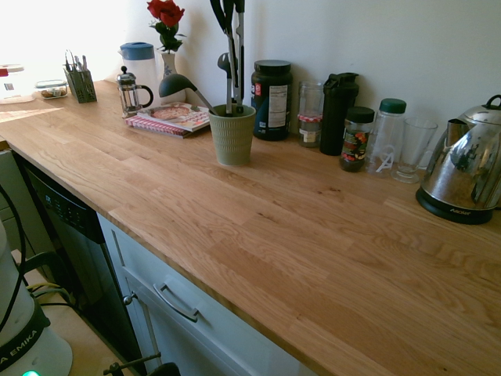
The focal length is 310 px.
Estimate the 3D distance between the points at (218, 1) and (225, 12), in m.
0.03
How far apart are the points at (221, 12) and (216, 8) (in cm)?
1.4
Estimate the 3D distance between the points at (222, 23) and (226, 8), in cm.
3.5
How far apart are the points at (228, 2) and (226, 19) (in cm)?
3.5
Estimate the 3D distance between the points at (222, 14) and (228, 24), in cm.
2.4
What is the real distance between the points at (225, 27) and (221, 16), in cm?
2.4
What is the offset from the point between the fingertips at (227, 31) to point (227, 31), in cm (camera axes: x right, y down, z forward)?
0.1, 0.6, -1.2
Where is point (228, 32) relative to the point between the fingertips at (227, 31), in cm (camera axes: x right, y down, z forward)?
0.3, 0.7, -1.1
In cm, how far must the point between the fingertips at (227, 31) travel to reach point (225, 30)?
1.3
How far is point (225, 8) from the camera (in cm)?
67.8
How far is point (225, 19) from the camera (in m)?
0.70
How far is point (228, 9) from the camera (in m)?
0.68
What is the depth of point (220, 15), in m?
0.69
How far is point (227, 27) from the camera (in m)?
0.71
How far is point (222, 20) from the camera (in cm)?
70.0
